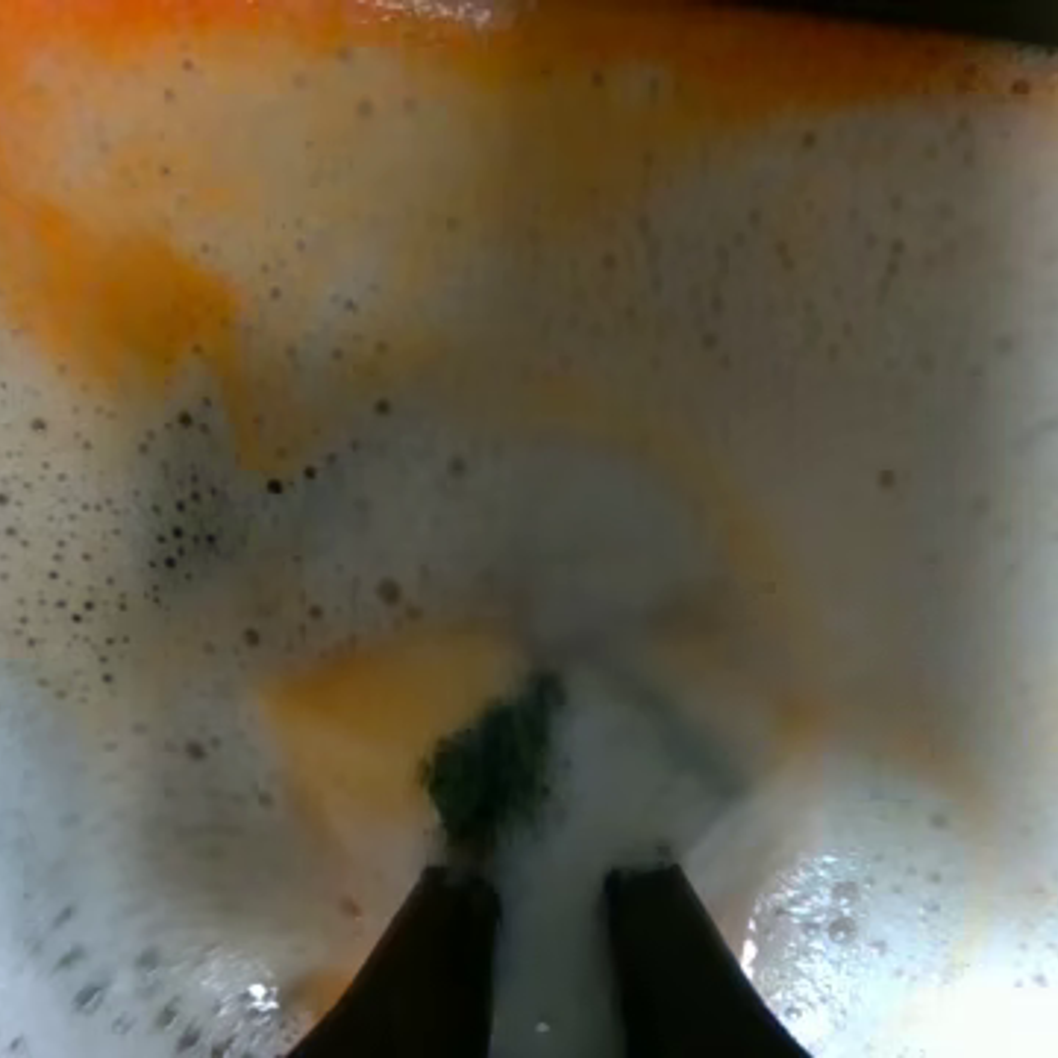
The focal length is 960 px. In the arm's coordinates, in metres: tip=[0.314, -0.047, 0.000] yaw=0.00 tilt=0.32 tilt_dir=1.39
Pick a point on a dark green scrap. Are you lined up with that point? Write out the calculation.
Dark green scrap: at (489, 762)
Spot straight below the gripper: (539, 868)
Gap right in the picture: about -0.005 m
Gap up in the picture: about 0.014 m
Picture right, in the arm's axes = (cos(yaw), sin(yaw)) = (cos(0.00), sin(0.00)) = (1.000, 0.000)
Picture up, in the arm's axes = (-sin(yaw), cos(yaw)) = (0.000, 1.000)
Move = gap right * picture right + gap up * picture up = -0.005 * (1.000, 0.000) + 0.014 * (0.000, 1.000) = (-0.005, 0.014) m
Goal = tip + move = (0.314, -0.047) + (-0.005, 0.014) = (0.309, -0.033) m
Distance to move = sqrt((-0.005)^2 + 0.014^2) = 0.015 m
Lined up (within 0.02 m)? 0.015 < 0.02, so yes
